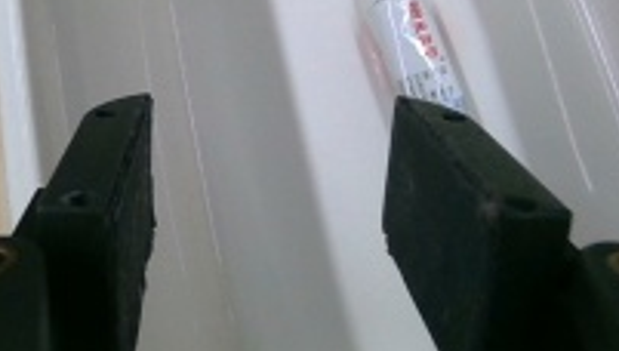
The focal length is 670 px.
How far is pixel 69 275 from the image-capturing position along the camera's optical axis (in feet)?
0.24

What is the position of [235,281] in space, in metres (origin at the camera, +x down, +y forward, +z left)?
(0.038, 0.246, 0.027)

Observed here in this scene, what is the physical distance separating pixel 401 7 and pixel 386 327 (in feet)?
0.37

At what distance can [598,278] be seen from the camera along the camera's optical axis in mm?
73

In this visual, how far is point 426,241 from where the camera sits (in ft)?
0.31

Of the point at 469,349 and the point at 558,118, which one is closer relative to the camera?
the point at 469,349

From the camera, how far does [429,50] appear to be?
246mm

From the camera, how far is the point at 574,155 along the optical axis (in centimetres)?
24.7

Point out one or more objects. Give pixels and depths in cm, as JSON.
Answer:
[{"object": "small white tube", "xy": [414, 47], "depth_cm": 24.7}]

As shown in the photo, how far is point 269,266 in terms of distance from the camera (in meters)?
0.25

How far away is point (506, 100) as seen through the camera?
250 mm

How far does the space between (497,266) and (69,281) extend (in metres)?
0.05

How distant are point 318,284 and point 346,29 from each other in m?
0.10

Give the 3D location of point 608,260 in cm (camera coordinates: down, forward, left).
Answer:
(0.8, 7.6, -3.0)

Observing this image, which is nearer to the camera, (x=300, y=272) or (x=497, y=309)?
(x=497, y=309)

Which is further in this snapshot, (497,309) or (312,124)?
(312,124)

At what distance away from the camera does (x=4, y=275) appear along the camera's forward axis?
0.213ft

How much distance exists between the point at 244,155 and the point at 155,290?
0.197 feet
